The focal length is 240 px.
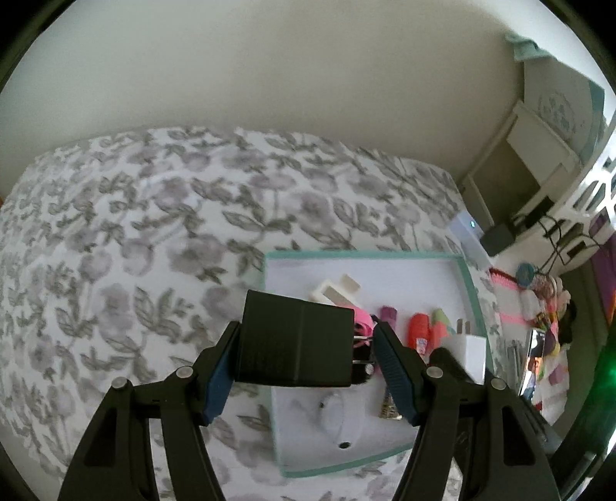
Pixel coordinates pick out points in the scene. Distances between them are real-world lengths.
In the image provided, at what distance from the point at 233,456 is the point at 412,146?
63.3 cm

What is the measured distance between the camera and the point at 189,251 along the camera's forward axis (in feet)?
0.872

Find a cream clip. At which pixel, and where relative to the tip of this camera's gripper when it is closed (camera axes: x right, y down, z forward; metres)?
(335, 291), offset (0.030, -0.007, 0.117)

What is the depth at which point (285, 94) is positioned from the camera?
374mm

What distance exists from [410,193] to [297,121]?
0.267 meters

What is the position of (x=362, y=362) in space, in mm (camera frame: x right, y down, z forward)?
(52, 92, 206)

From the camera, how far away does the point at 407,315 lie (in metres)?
0.274

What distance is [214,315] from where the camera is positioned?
23.7cm

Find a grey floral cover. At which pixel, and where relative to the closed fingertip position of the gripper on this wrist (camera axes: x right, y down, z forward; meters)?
[154, 250], offset (-0.194, -0.053, 0.125)

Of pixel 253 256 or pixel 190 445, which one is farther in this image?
pixel 253 256

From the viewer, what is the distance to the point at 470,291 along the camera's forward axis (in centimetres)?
28.9

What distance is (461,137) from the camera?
42.0 centimetres

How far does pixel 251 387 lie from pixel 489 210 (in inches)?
24.09

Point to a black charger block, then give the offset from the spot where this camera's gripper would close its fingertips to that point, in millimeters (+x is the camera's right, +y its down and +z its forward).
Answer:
[296,343], offset (-4, -2, -35)

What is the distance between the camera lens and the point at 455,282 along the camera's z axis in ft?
1.029

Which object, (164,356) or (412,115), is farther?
(412,115)

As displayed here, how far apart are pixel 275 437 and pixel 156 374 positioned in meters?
0.138

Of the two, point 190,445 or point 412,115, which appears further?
point 412,115

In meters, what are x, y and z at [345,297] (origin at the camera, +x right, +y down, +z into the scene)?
(0.040, 0.034, 0.245)

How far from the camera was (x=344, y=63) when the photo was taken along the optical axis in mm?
315
